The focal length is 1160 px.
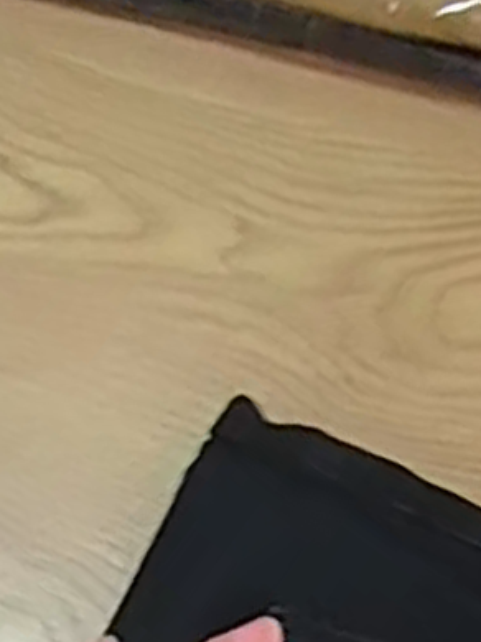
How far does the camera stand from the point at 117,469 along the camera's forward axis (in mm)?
408

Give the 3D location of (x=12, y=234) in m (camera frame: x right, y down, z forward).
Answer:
(-0.091, -0.034, 0.464)

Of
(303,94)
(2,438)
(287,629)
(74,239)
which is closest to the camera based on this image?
(287,629)

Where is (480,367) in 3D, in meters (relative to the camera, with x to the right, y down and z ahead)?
(0.090, 0.018, 0.433)

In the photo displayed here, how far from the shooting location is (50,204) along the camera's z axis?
0.475 metres

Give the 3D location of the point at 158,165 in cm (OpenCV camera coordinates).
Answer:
(-3.4, -6.6, 49.2)

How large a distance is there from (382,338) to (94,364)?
10.9cm

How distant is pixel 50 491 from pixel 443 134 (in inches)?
9.09

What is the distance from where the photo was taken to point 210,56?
1.739ft

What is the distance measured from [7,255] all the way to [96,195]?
4.8 centimetres

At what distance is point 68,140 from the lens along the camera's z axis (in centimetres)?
49.9

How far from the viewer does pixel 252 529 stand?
1.148 ft

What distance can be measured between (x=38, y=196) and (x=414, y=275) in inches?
6.15

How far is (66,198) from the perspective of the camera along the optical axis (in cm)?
47.8

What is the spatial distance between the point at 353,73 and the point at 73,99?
0.125 m

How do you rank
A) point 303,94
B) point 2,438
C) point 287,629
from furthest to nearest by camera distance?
point 303,94 → point 2,438 → point 287,629

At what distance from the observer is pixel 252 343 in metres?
0.437

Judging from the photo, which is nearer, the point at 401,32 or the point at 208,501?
the point at 208,501

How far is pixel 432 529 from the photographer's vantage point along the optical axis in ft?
1.136

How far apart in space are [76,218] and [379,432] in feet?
0.502

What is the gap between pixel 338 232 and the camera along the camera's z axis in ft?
1.542

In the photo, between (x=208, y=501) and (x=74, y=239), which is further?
(x=74, y=239)

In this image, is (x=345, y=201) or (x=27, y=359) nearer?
(x=27, y=359)
